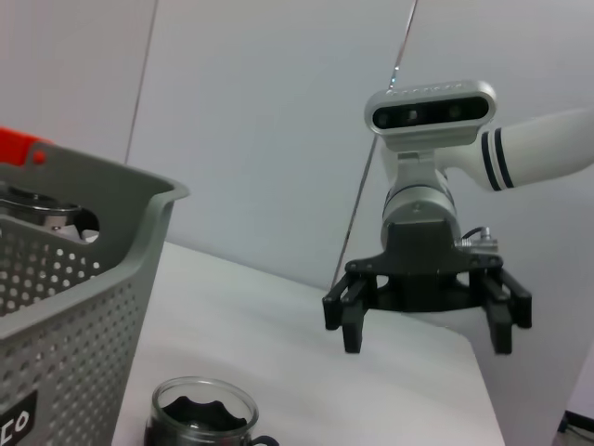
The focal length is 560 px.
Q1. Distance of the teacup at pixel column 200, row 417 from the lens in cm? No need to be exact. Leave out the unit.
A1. 42

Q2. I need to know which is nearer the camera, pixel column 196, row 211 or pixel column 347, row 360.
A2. pixel column 347, row 360

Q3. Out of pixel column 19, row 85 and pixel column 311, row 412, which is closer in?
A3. pixel column 311, row 412

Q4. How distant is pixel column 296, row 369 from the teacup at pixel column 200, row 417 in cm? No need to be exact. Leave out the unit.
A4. 19

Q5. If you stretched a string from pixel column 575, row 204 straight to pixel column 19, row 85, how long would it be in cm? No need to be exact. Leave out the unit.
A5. 90

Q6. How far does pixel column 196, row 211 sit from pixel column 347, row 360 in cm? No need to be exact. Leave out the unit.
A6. 40

